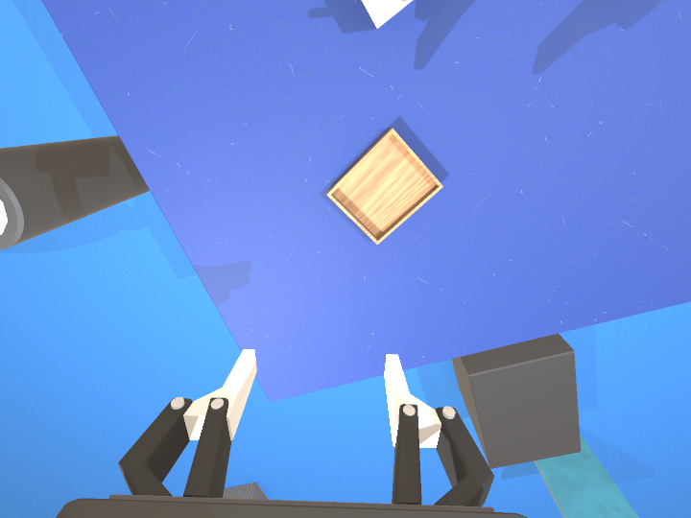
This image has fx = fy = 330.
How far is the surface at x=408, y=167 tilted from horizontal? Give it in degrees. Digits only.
0
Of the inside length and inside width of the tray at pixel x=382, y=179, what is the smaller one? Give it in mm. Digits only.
62
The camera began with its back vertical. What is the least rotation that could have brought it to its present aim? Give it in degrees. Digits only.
66
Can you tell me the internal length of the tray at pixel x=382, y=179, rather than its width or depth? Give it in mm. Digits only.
74
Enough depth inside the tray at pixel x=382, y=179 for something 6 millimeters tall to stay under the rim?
yes
